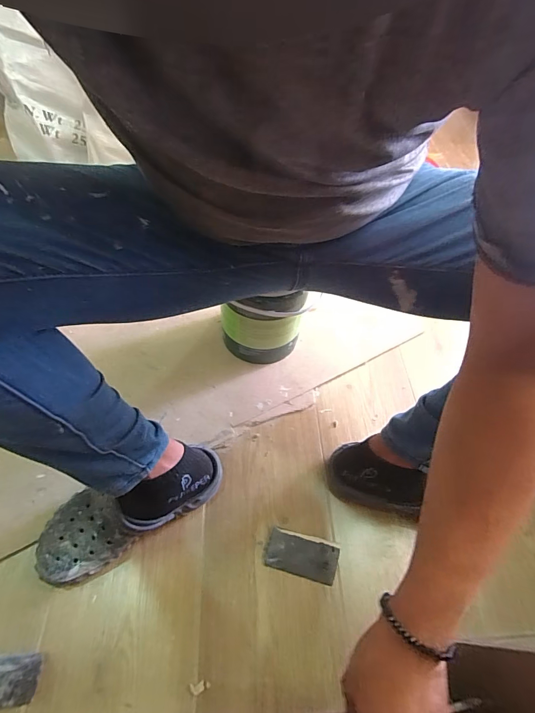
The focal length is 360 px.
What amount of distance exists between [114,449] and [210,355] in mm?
357

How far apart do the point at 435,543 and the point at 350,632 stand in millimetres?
314

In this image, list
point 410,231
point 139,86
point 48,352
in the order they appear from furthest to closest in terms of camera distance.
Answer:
1. point 410,231
2. point 48,352
3. point 139,86

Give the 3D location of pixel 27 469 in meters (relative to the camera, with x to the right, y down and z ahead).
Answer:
(-0.392, 0.185, 0.592)

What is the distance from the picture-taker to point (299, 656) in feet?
1.591

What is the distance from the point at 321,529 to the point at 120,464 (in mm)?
337

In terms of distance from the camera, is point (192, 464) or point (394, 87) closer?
point (394, 87)

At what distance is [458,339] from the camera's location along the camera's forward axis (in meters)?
0.824

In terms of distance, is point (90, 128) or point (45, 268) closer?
point (45, 268)

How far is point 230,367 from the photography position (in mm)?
735

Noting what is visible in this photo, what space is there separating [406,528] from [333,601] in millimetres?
164

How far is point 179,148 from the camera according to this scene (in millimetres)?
243

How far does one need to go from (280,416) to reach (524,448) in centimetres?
45.9

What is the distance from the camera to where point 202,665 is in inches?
18.48

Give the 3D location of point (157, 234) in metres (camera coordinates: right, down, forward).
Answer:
(-0.103, -0.115, 0.341)

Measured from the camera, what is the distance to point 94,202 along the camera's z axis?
1.045 ft

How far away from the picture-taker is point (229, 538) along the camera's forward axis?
1.845 feet

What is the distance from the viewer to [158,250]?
1.101ft

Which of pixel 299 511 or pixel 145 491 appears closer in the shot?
pixel 145 491

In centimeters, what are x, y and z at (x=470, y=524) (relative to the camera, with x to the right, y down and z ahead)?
(15.5, 12.9, 27.7)

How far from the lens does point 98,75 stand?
20.7 centimetres

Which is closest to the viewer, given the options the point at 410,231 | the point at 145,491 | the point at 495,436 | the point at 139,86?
the point at 139,86

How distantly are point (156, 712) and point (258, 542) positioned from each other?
0.222m
